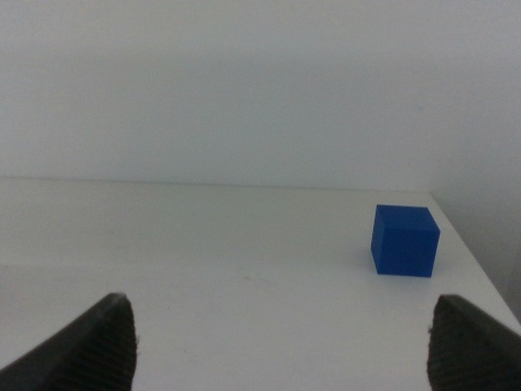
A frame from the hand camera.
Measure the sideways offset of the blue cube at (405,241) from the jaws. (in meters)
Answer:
The side-to-side move that centers the gripper on the blue cube at (405,241) is 0.133 m to the right.
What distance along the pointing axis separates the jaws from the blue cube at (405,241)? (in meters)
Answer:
For the fingertips to be even with the blue cube at (405,241), the arm must advance 0.326 m.
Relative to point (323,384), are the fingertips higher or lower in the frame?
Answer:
The fingertips are higher in the frame.
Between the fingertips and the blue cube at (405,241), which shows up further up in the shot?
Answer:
The blue cube at (405,241) is further up in the shot.
